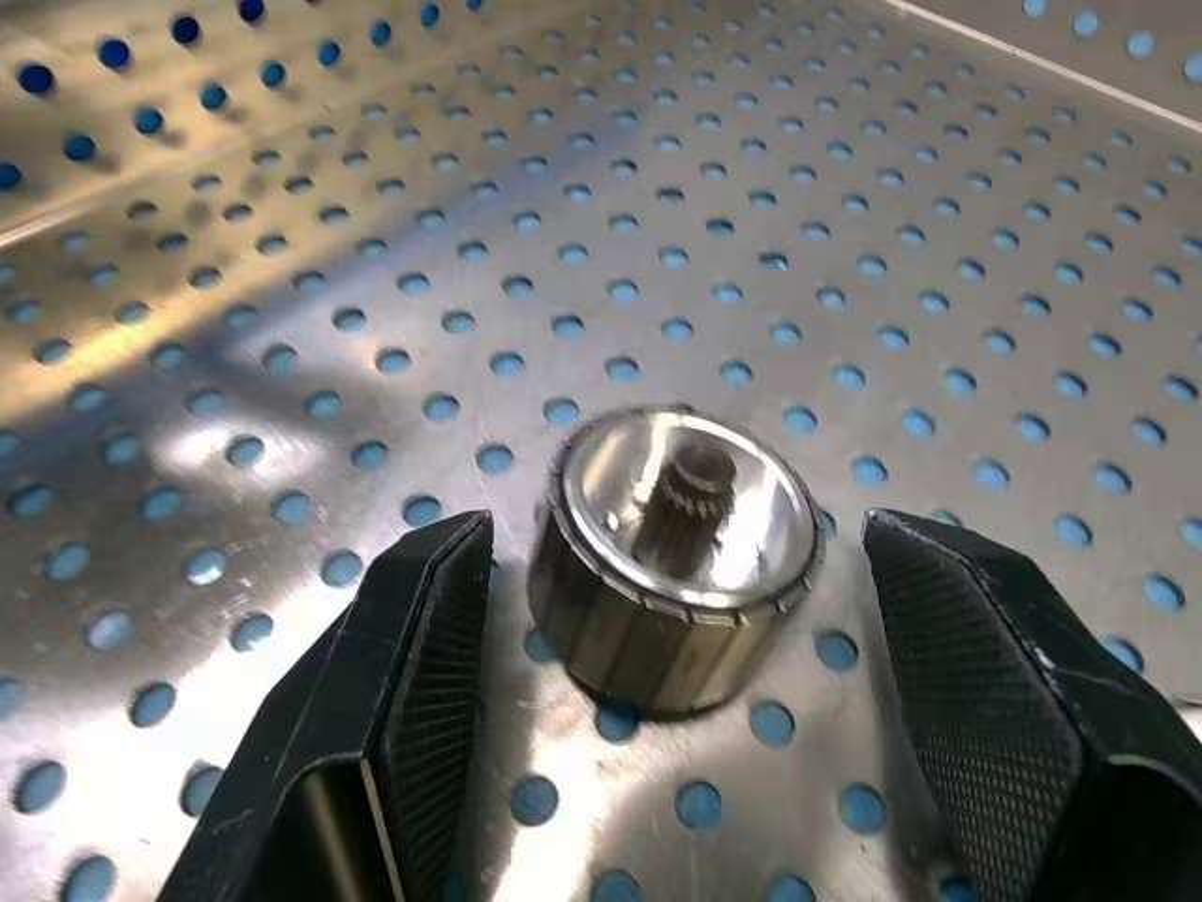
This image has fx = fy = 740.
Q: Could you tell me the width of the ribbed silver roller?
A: approx. 31 mm
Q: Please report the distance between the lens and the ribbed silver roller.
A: approx. 85 mm
